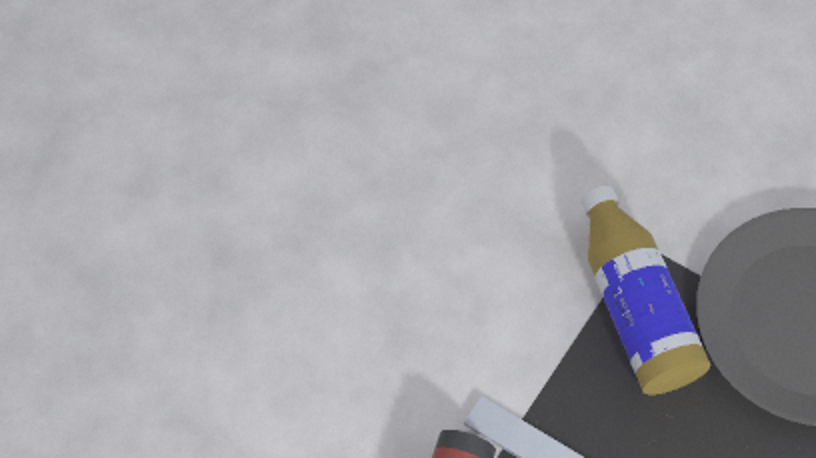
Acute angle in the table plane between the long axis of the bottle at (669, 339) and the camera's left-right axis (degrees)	73
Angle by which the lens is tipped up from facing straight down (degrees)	28
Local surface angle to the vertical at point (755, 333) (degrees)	90
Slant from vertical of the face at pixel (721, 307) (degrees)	67
